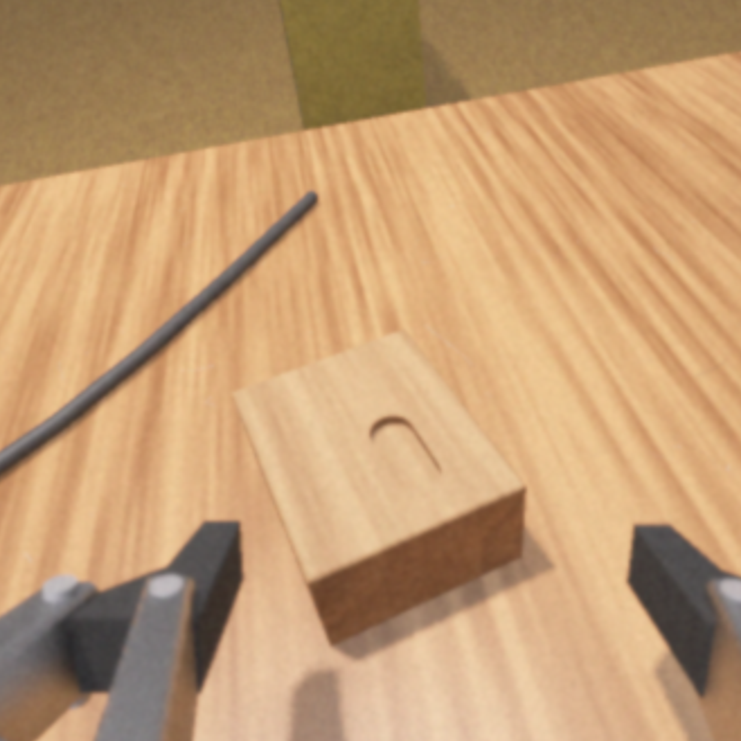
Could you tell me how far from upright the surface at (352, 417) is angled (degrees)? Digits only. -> 90
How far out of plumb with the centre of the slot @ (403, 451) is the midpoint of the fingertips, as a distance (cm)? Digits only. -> 3
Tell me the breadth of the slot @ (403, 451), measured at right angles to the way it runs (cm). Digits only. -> 1
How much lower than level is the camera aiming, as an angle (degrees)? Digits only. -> 42
